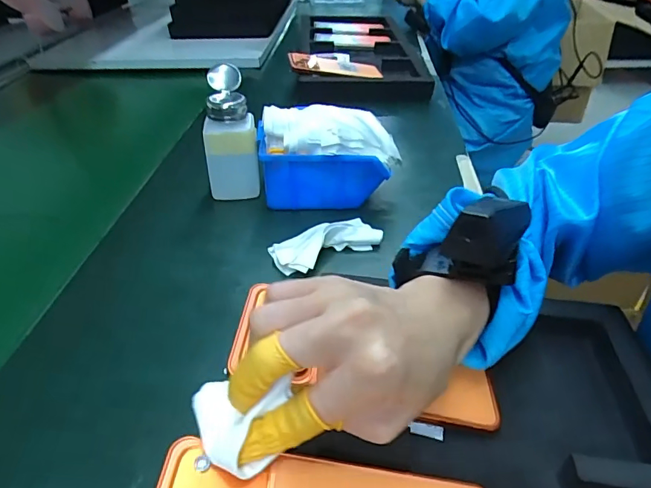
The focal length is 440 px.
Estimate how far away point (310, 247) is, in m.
0.408
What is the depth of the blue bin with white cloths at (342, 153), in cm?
48.3
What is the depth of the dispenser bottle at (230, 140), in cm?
46.5
